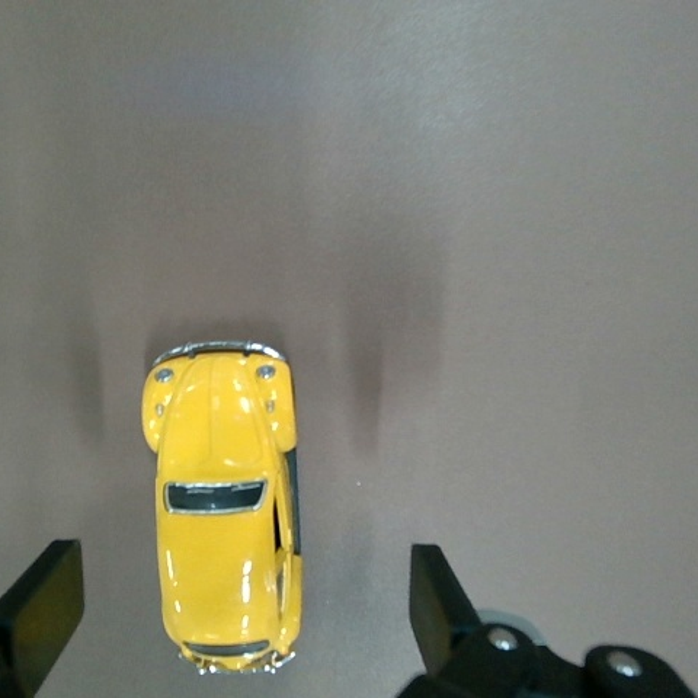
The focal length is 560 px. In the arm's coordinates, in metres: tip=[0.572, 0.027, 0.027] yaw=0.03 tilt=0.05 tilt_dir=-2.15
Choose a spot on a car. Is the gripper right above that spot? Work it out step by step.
Car: at (224, 511)
Spot straight below the gripper: (251, 556)
Gap right in the picture ≈ -0.006 m
Gap up in the picture ≈ 0.018 m
Picture right, in the arm's axes = (cos(yaw), sin(yaw)) = (cos(0.03), sin(0.03)) = (1.000, 0.030)
Picture up, in the arm's axes = (-sin(yaw), cos(yaw)) = (-0.030, 1.000)
Move = gap right * picture right + gap up * picture up = -0.006 * (1.000, 0.030) + 0.018 * (-0.030, 1.000) = (-0.007, 0.018) m
New position = tip + move = (0.572, 0.027) + (-0.007, 0.018) = (0.565, 0.045) m
Distance to move = sqrt((-0.007)^2 + 0.018^2) = 0.019 m
Lined up (within 0.02 m)? 0.019 < 0.02, so yes
